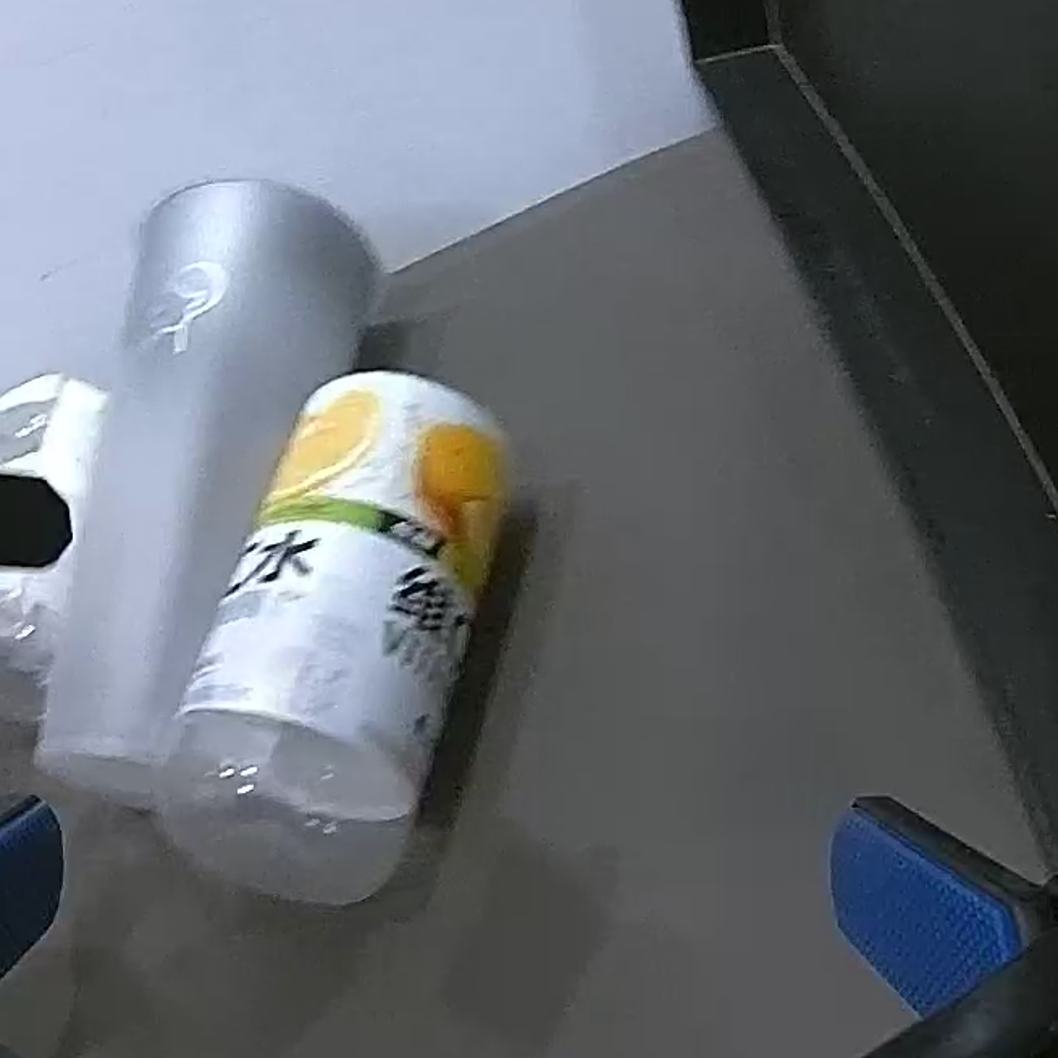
Input: If the centre marker had to be moved to sit on the frosted cup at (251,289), should the marker go left or right?
Output: Left
Input: From the middle of the image, which direction, right or left, should a sideways sweep go so that it meets the frosted cup on its way to the border?
Output: Left
Input: Suppose a haze effect is added that grows stronger toward the top of the picture; which of the frosted cup or the white bottle at (323,675) looks hazier?
Output: The frosted cup
